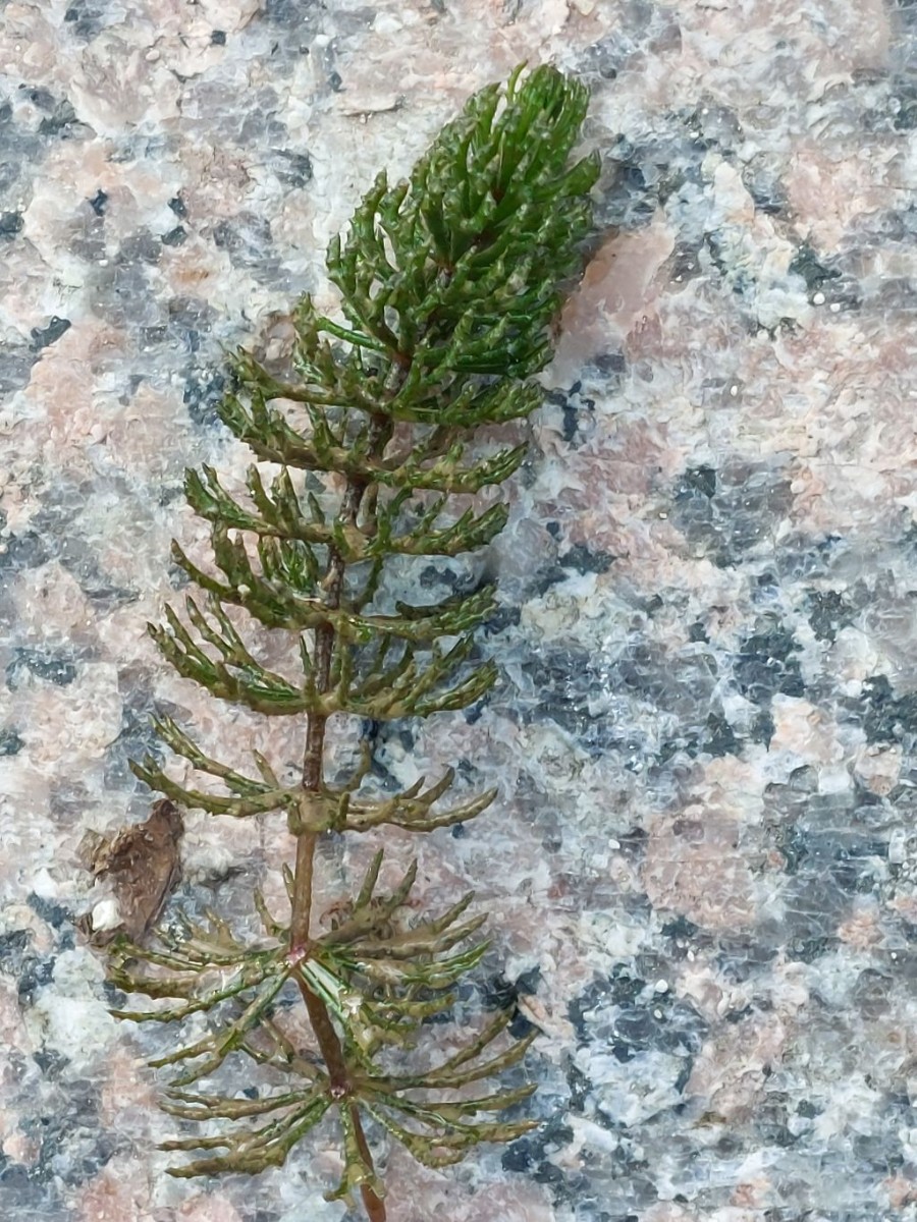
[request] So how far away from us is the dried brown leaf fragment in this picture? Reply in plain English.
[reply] The distance from the camera to the dried brown leaf fragment is 16.2 cm.
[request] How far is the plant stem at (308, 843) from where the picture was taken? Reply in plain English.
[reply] The range from the camera to the plant stem at (308, 843) is 14.5 cm.
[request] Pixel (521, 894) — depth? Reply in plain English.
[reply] In this image, the depth of pixel (521, 894) is roughly 15.7 cm.
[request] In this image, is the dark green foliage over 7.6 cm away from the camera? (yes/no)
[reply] Yes
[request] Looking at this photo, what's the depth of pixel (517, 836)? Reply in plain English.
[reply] The distance from the camera to pixel (517, 836) is 15.7 cm.
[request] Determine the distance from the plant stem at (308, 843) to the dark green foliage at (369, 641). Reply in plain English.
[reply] As the crow flies, the plant stem at (308, 843) to the dark green foliage at (369, 641) is 1.9 cm.
